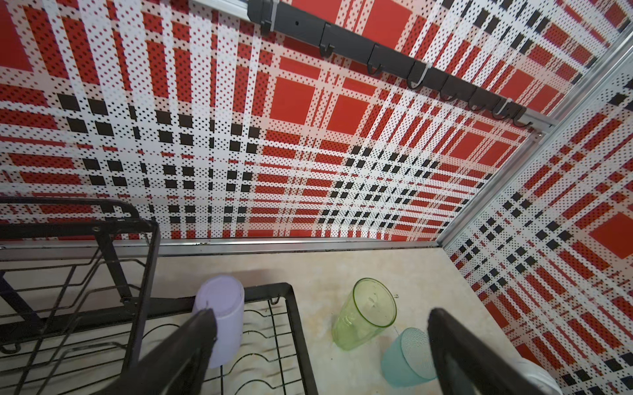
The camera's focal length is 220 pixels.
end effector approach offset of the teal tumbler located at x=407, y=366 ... 15.2 centimetres
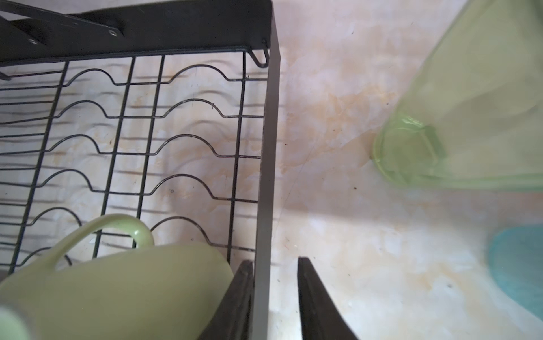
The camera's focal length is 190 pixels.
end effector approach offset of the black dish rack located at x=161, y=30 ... 13.6 centimetres
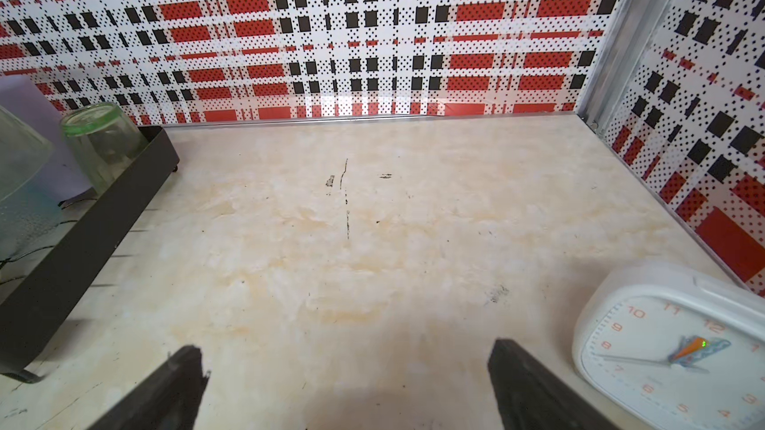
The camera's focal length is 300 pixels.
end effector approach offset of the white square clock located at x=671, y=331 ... 6.6 centimetres
